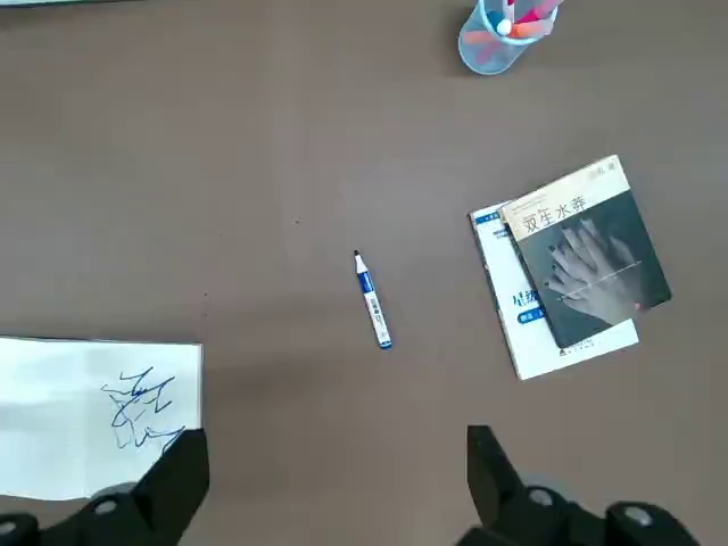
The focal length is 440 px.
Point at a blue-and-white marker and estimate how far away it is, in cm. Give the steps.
Location: (362, 272)
Edges: (356, 250), (386, 348)
Apparent size = sqrt((386 - 356)^2 + (348 - 250)^2) = 102 px
Actual size: about 13.6 cm
Distance from the camera = focal length * actual size / apparent size = 440 * 13.6 / 102 = 58.7 cm
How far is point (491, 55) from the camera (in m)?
0.540
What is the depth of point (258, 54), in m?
0.575
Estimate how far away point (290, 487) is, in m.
0.604
